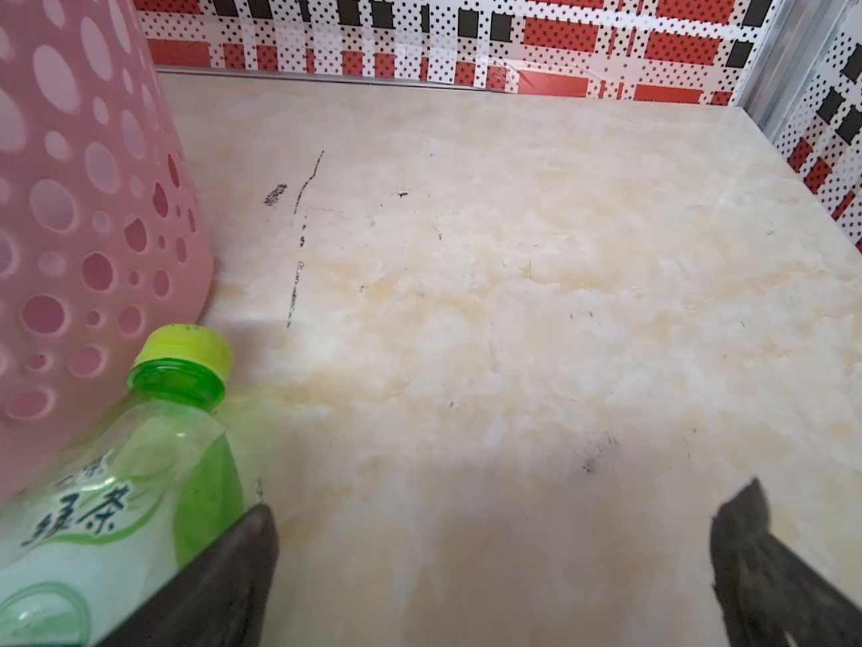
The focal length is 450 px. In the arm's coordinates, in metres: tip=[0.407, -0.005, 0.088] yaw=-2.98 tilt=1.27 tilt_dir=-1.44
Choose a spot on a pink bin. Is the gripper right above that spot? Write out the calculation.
Pink bin: at (30, 243)
Spot straight below the gripper: (467, 629)
Offset right in the picture ≈ -0.130 m
Offset up in the picture ≈ 0.062 m
Picture right, in the arm's axes = (cos(yaw), sin(yaw)) = (cos(-2.98), sin(-2.98)) = (-0.987, -0.161)
Picture up, in the arm's axes = (-sin(yaw), cos(yaw)) = (0.161, -0.987)
Move = offset right · picture right + offset up · picture up = -0.130 · (-0.987, -0.161) + 0.062 · (0.161, -0.987) = (0.138, -0.040) m
New position = tip + move = (0.407, -0.005) + (0.138, -0.040) = (0.545, -0.045) m
Length of the move = √(0.138² + (-0.040)²) = 0.144 m
Lined up (within 0.02 m)? 0.144 ≥ 0.02, so no
